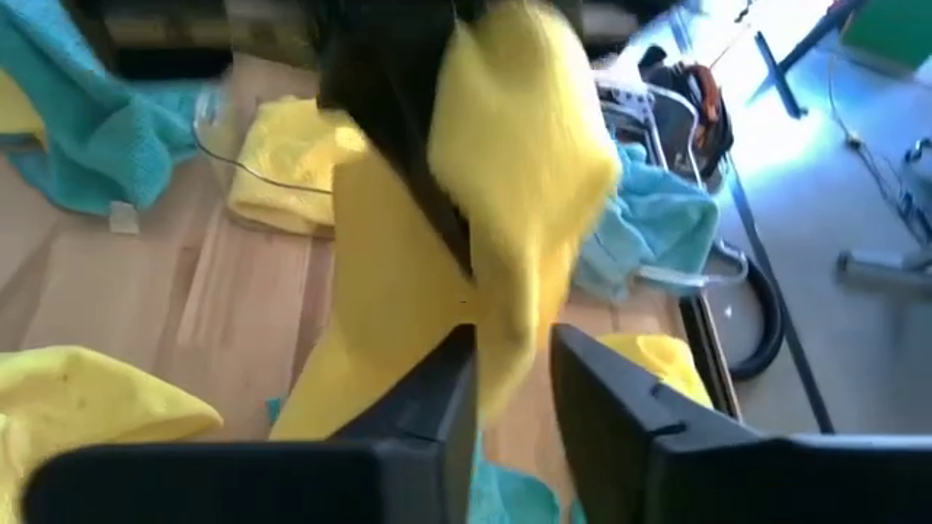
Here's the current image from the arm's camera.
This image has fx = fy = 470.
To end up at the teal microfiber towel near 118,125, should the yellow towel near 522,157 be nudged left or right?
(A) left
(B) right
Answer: A
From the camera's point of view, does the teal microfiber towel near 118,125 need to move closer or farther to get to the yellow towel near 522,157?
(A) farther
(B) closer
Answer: B
